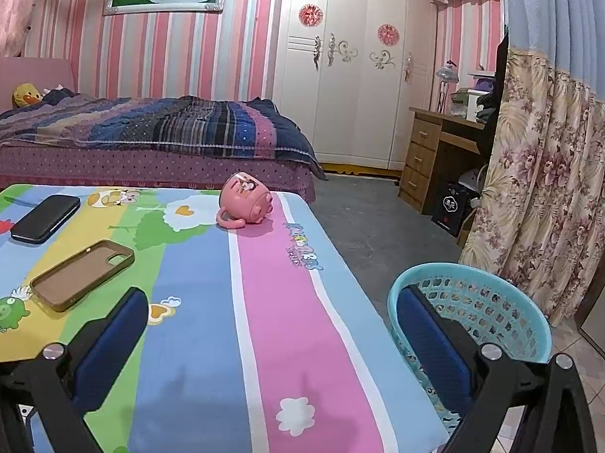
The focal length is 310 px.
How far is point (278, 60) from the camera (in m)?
2.387
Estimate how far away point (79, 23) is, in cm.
247.3
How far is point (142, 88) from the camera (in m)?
2.881
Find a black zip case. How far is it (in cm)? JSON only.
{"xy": [45, 218], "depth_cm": 41.7}
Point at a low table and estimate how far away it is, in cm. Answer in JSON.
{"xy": [285, 334], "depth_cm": 29.5}
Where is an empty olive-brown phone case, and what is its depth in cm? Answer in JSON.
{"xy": [85, 275], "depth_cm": 33.2}
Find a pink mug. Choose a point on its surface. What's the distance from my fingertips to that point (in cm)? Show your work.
Where the fingertips would meet: pixel (273, 282), depth ≈ 12.9 cm
Pink mug: pixel (248, 201), depth ≈ 49.9 cm
Ahead = object depth - fingertip depth = 49.9 - 12.9 = 37.0 cm
Right of the fingertips ≈ -3.8 cm
Down from the fingertips ≈ -3.2 cm
Total distance = √(ahead² + right² + down²) = √(37.0² + (-3.8)² + (-3.2)²) = 37.3 cm
